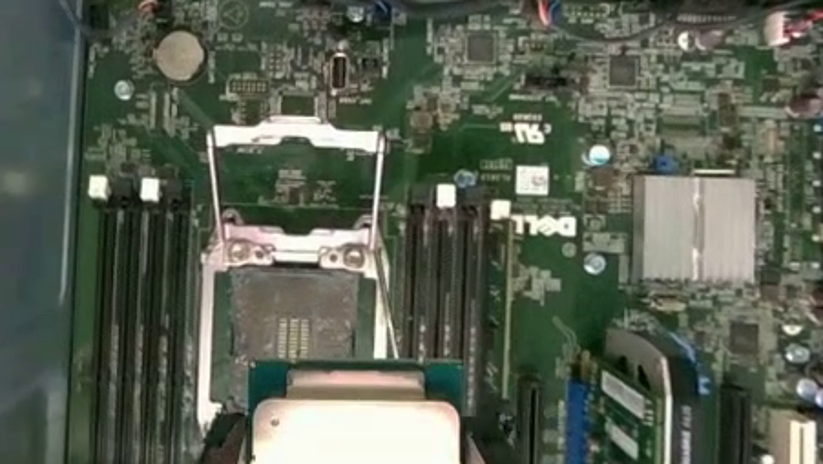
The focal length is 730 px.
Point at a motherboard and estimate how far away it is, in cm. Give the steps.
Pixel: (564, 212)
Edge pixels: (77, 238), (813, 292)
Size in the image = √((813 - 77)² + (292 - 238)²) = 738 px
True size ≈ 30.0 cm
Depth = focal length × true size / size in the image = 730 × 30.0 / 738 = 29.7 cm
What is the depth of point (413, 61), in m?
0.299
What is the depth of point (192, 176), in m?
0.298
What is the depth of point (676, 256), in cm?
28.2
